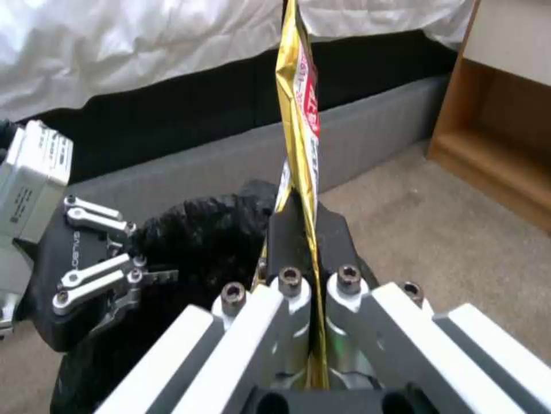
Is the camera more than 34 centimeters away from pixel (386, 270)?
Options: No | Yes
Yes
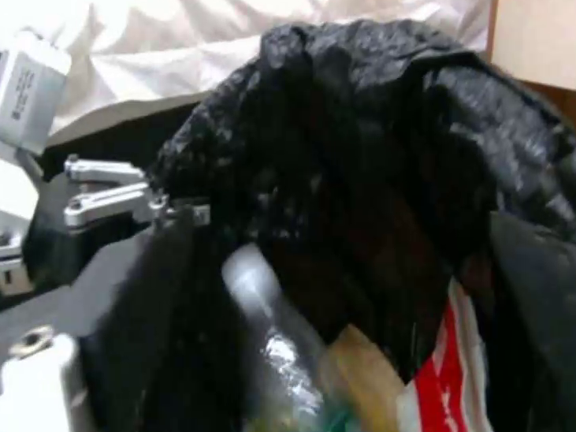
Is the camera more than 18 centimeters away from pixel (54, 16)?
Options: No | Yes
Yes
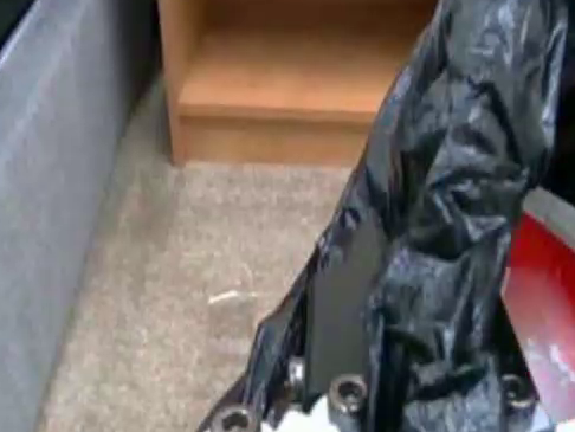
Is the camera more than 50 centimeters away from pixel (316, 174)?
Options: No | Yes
Yes
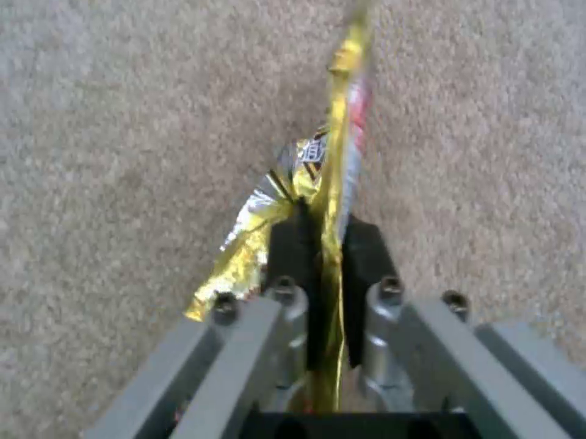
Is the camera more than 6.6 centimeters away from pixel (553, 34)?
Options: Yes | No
Yes
